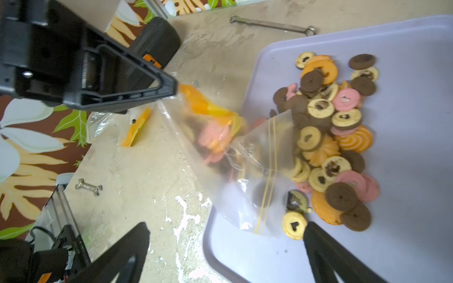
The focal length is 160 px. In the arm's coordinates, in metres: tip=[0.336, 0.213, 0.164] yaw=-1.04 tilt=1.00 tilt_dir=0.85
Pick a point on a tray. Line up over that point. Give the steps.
Tray: at (404, 247)
Spot straight below the gripper: (272, 229)
Offset right in the image ~ 0.123 m
Offset up in the image ~ -0.012 m
Image right, in the arm's axes = (cos(yaw), sin(yaw)) = (cos(-1.04), sin(-1.04)) = (0.506, -0.862)
Image up, in the arm's axes = (-sin(yaw), cos(yaw)) = (0.862, 0.506)
Move = offset right * image right + offset up * image up = 0.123 * (0.506, -0.862) + (-0.012) * (0.862, 0.506) = (0.052, -0.112) m
New position = tip + move = (0.336, 0.213) + (0.052, -0.112) = (0.388, 0.101) m
Length of the move = sqrt(0.052**2 + (-0.112)**2) = 0.123 m
Lined up before moving (within 0.02 m)? 0.123 >= 0.02, so no
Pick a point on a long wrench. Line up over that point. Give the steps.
Long wrench: at (309, 31)
Spot straight below the gripper: (272, 229)
Offset right in the image ~ 0.103 m
Offset up in the image ~ 0.301 m
Image right, in the arm's axes = (cos(yaw), sin(yaw)) = (cos(-1.04), sin(-1.04)) = (0.506, -0.862)
Image up, in the arm's axes = (-sin(yaw), cos(yaw)) = (0.862, 0.506)
Move = offset right * image right + offset up * image up = 0.103 * (0.506, -0.862) + 0.301 * (0.862, 0.506) = (0.312, 0.064) m
New position = tip + move = (0.336, 0.213) + (0.312, 0.064) = (0.648, 0.277) m
Length of the move = sqrt(0.312**2 + 0.064**2) = 0.318 m
Lined up before moving (within 0.02 m)? 0.318 >= 0.02, so no
